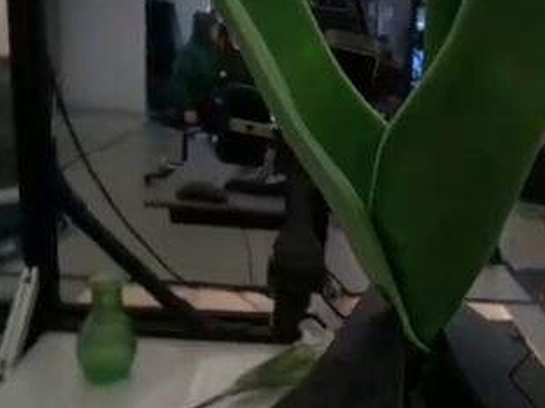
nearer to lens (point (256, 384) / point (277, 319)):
point (256, 384)
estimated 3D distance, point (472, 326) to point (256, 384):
70.1 cm
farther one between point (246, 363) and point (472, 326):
point (246, 363)
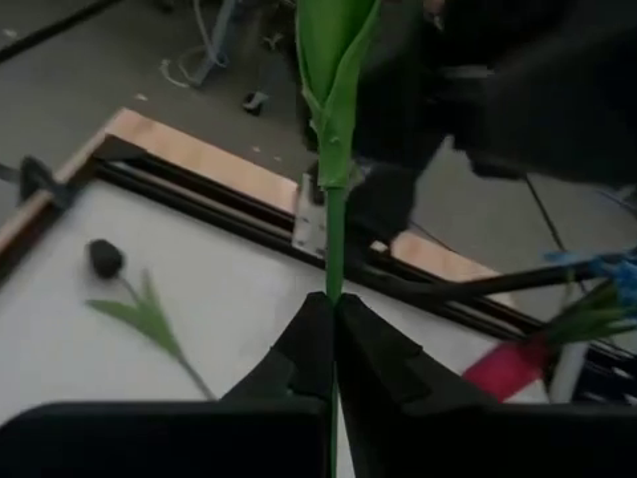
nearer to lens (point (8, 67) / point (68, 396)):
point (68, 396)
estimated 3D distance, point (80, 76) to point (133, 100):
28.9 cm
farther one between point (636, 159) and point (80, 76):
point (80, 76)
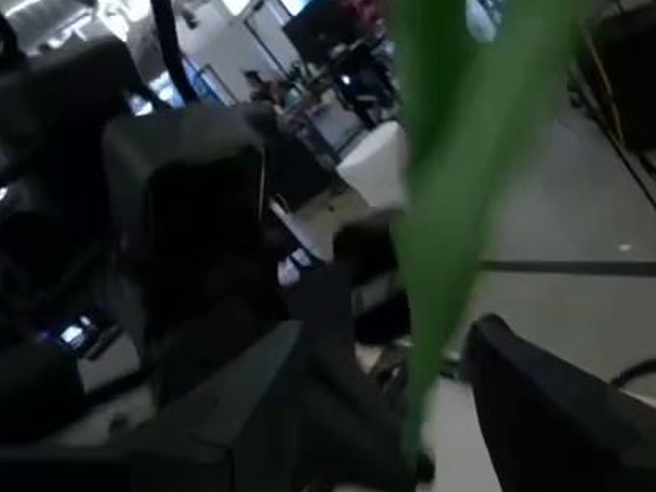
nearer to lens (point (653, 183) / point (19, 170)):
point (19, 170)
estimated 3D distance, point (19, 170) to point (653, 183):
241.9 cm
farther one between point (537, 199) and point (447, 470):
point (537, 199)
